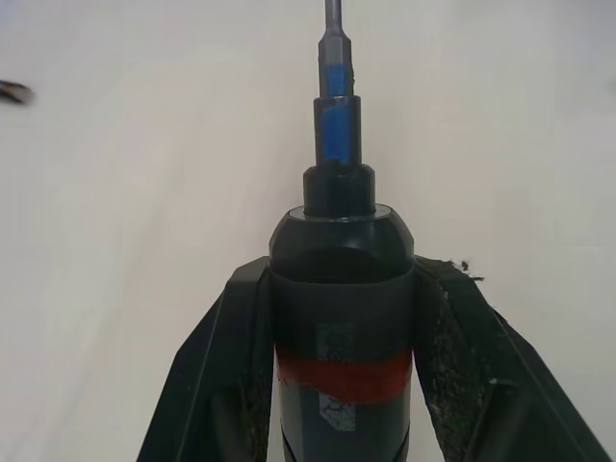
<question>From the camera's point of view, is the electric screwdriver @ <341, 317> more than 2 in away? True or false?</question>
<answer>true</answer>
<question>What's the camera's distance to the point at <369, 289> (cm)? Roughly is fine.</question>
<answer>8 cm</answer>
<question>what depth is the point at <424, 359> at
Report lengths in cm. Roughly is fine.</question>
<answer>8 cm</answer>
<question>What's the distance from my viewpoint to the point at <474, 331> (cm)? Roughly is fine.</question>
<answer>6 cm</answer>
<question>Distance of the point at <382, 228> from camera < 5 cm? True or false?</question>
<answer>false</answer>
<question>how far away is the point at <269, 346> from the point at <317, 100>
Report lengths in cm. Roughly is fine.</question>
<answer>5 cm</answer>
